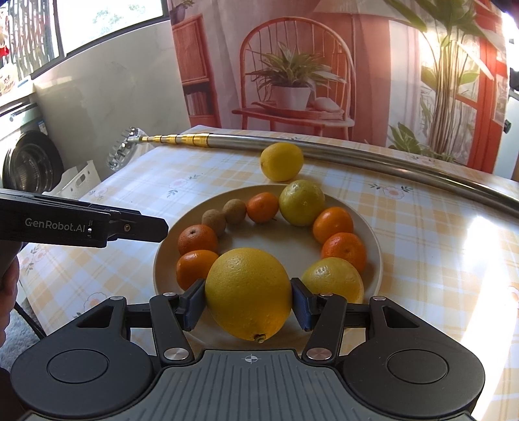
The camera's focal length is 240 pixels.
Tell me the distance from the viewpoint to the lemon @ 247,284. Approximately 11.3 centimeters.
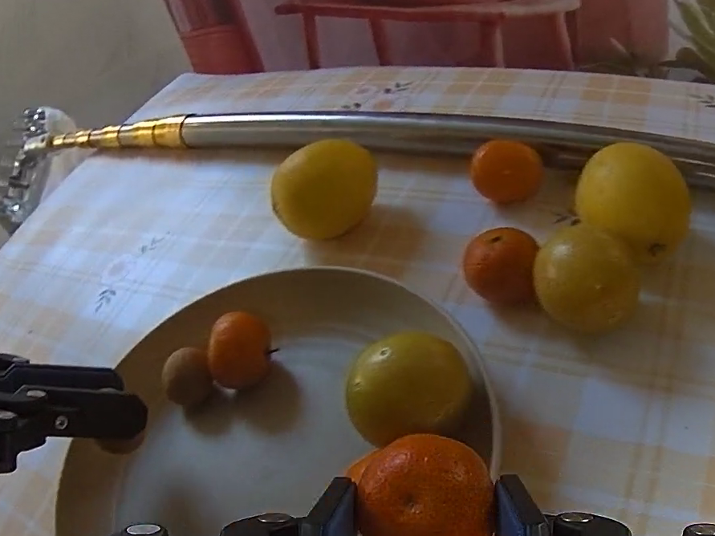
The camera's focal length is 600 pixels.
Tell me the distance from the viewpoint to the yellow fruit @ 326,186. Approximately 30.8 centimeters.
